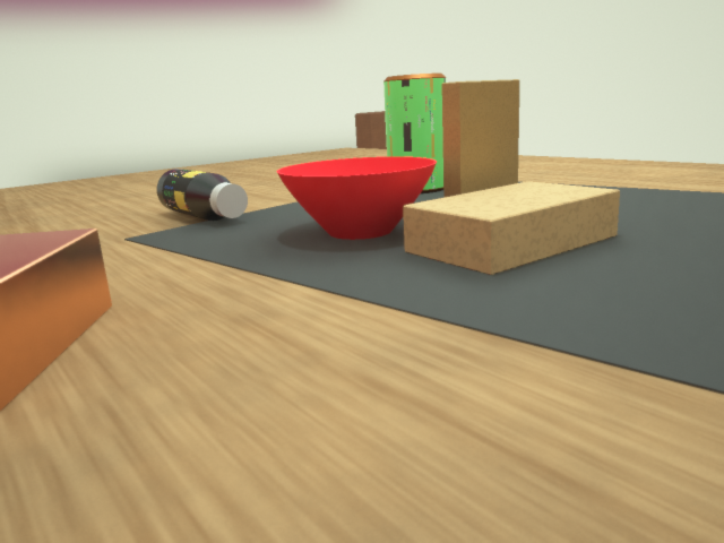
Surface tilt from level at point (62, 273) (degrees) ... 90
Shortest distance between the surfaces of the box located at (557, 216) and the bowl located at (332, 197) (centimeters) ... 2.1
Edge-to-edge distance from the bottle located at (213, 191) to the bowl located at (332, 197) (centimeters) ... 6.3
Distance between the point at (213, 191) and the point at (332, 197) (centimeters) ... 15.3
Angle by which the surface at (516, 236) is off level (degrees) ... 90
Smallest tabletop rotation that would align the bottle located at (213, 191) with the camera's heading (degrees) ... 38
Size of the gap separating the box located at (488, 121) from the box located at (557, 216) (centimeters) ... 1.3
